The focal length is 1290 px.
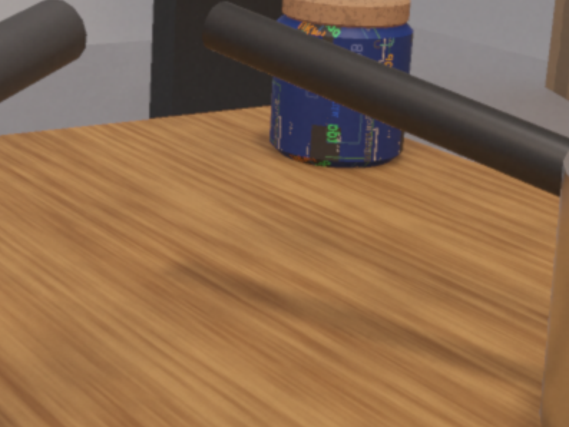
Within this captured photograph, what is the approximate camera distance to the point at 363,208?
2.294 ft

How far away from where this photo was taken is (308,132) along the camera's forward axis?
0.763 metres

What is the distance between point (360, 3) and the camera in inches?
29.16

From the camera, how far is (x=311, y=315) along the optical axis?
55.1 cm

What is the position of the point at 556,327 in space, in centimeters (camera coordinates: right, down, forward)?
(9.2, 3.8, 44.4)

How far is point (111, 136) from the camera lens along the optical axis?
2.651 feet

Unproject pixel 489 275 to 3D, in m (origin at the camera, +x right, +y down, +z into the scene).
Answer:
(0.096, 0.029, 0.612)

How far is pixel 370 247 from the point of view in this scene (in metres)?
0.640

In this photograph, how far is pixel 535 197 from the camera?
74.1 centimetres

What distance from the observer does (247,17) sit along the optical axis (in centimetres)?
53.7

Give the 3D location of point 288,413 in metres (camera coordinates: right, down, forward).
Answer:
(0.001, 0.071, 0.463)

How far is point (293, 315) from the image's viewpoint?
21.62 inches
